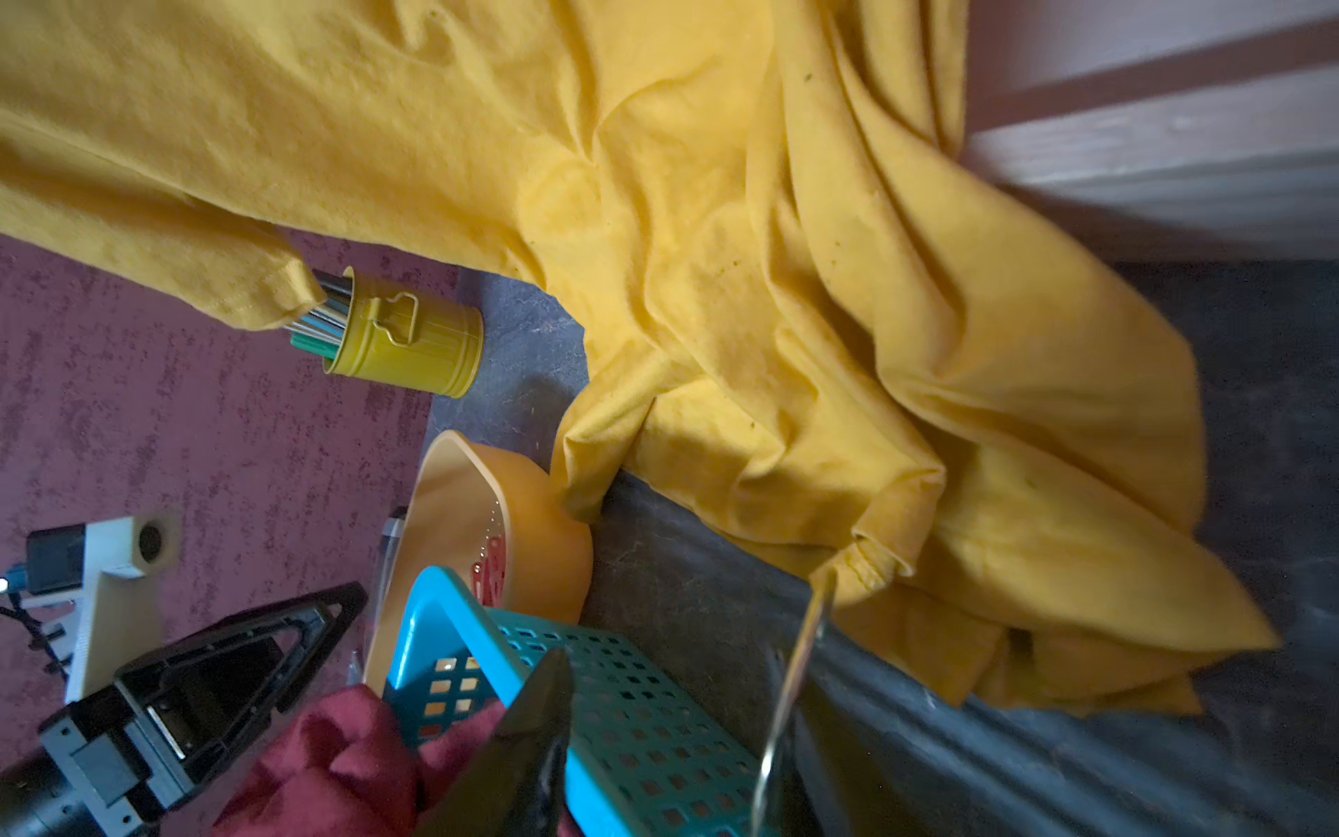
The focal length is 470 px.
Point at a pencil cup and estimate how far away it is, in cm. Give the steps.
Position in the image: (411, 344)
Edges: (396, 385), (418, 293)
Size in pixels = sqrt((418 - 396)**2 + (385 - 293)**2) = 95 px
Physical size ~ 8.5 cm
Depth = focal length * physical size / size in pixels = 470 * 8.5 / 95 = 42.1 cm
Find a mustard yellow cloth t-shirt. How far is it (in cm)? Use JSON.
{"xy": [881, 376], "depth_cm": 14.6}
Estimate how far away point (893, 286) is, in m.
0.13
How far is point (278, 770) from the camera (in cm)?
21.5
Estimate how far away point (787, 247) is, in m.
0.16
